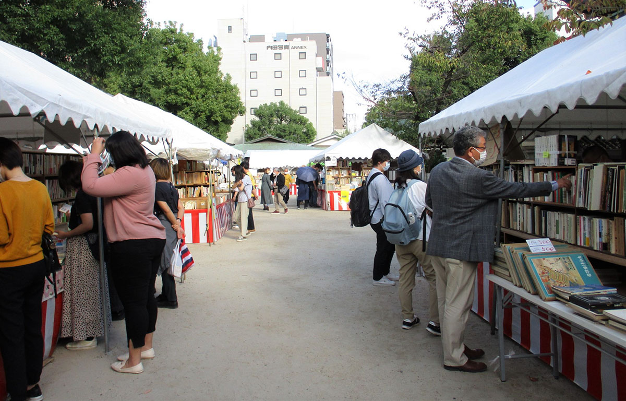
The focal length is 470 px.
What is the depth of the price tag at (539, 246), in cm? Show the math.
Opposite edges: (528, 246), (553, 245)
True span ≈ 17.9 cm
Span in the image = √((553 − 528)² + (246 − 245)²) = 25 px
Depth = focal length × true span / span in the image = 470 × 17.9 / 25 = 336.5 cm
